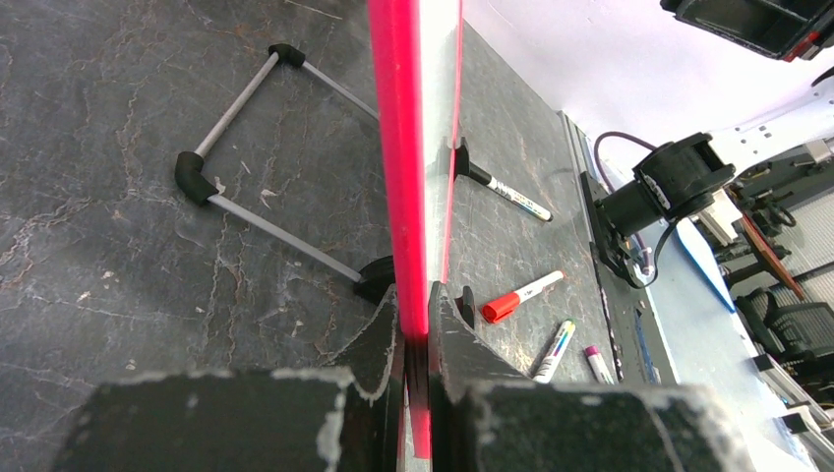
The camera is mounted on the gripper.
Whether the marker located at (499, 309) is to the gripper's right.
Yep.

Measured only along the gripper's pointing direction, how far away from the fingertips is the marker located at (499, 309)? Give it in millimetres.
66 mm.

